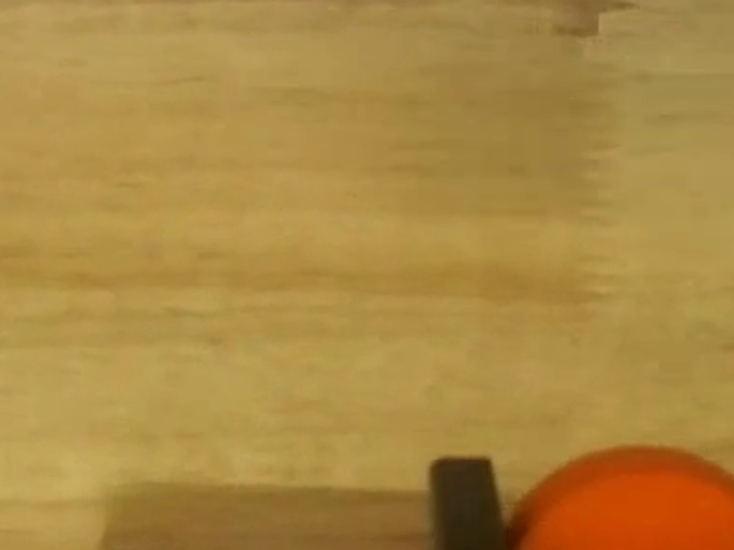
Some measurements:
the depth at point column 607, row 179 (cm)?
23.4
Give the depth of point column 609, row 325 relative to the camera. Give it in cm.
23.7
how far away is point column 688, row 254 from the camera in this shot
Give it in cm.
23.7
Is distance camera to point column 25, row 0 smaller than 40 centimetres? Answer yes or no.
yes
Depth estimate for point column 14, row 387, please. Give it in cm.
22.8
